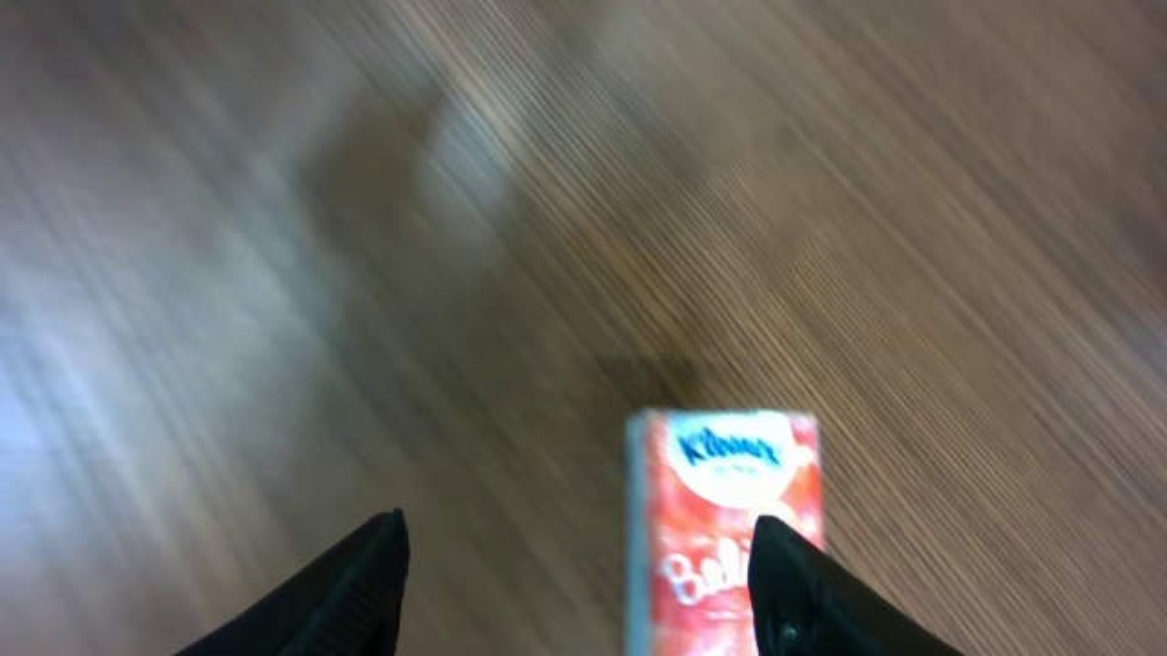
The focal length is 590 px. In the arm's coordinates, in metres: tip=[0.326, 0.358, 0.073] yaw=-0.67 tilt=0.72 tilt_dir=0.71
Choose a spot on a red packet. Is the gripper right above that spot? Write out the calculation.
Red packet: at (722, 465)
Where the gripper would land: (529, 521)
Gap right in the picture: about 0.049 m
Gap up in the picture: about 0.016 m
Picture right, in the arm's axes = (cos(yaw), sin(yaw)) = (cos(-0.67), sin(-0.67)) = (0.784, -0.621)
Picture up, in the arm's axes = (-sin(yaw), cos(yaw)) = (0.621, 0.784)
Move = gap right * picture right + gap up * picture up = 0.049 * (0.784, -0.621) + 0.016 * (0.621, 0.784) = (0.048, -0.018) m
Target = tip + move = (0.326, 0.358) + (0.048, -0.018) = (0.374, 0.340) m
Length of the move = sqrt(0.048^2 + (-0.018)^2) = 0.051 m
Lined up (within 0.02 m)? 0.051 >= 0.02, so no
